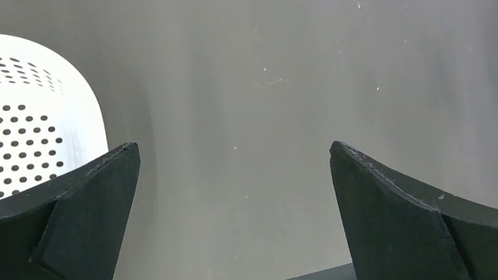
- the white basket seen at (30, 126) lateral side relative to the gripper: left
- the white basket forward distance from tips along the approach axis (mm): 94
